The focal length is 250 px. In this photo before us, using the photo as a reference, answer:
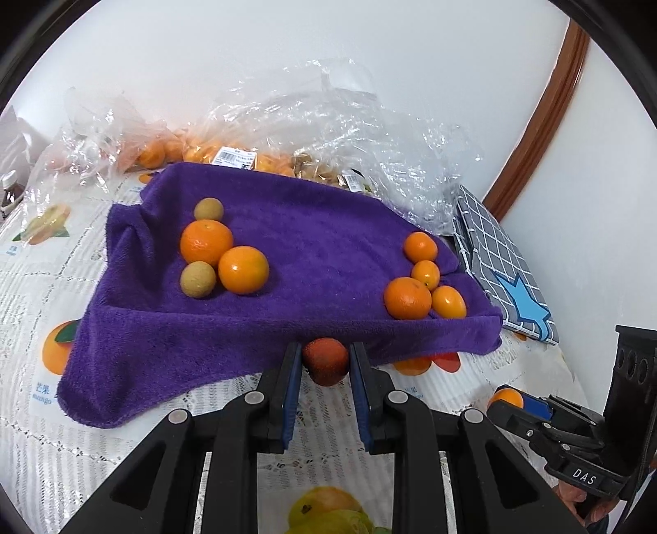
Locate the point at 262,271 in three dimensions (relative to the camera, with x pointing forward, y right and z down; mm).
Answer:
(163, -41, -9)

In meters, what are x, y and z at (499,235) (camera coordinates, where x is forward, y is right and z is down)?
(0.423, 0.360, -0.101)

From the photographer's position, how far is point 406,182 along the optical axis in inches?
13.70

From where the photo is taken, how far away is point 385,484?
109 mm

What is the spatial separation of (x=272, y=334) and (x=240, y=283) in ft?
0.166

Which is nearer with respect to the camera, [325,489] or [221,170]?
[325,489]

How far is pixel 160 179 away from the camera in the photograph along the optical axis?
0.610 ft

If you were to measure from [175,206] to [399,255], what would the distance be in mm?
256

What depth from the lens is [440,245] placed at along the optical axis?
30.1 cm

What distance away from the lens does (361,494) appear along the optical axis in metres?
0.102

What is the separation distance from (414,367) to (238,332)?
140mm

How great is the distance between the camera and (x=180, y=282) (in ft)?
0.474

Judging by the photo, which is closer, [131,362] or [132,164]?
[131,362]

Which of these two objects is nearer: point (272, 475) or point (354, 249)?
point (272, 475)

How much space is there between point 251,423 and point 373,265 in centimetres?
21.4

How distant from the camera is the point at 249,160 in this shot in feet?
0.991

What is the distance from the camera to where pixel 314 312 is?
18.4 centimetres
